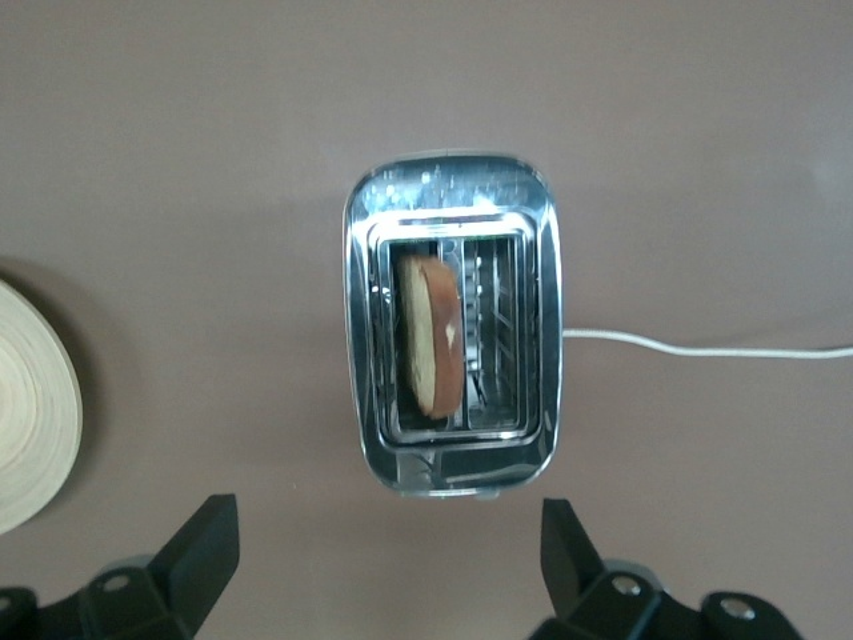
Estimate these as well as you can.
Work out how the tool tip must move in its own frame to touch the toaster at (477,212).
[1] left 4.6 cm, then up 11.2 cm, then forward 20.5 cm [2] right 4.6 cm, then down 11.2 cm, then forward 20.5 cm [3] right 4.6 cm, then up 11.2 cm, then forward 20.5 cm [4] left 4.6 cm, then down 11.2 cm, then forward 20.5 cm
[3] right 4.6 cm, then up 11.2 cm, then forward 20.5 cm

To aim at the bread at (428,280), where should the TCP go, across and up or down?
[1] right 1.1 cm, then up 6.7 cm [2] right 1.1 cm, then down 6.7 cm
[1] right 1.1 cm, then up 6.7 cm

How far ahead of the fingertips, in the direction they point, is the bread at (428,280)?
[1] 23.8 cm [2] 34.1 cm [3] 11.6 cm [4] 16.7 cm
[4] 16.7 cm

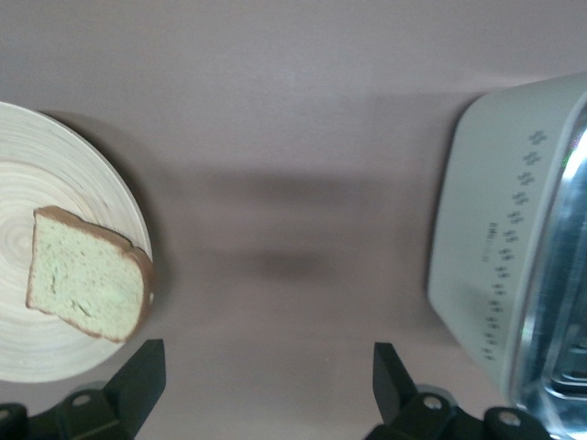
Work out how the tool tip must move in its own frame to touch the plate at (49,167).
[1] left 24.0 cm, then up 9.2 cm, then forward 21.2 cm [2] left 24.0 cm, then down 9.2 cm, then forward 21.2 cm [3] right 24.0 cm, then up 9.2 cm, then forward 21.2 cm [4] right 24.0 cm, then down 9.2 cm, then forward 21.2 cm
[1] left 24.0 cm, then up 9.2 cm, then forward 21.2 cm

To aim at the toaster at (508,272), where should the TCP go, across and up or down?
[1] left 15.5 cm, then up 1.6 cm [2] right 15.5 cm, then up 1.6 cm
[2] right 15.5 cm, then up 1.6 cm

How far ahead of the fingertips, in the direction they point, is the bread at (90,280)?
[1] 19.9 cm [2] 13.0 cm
[1] 19.9 cm

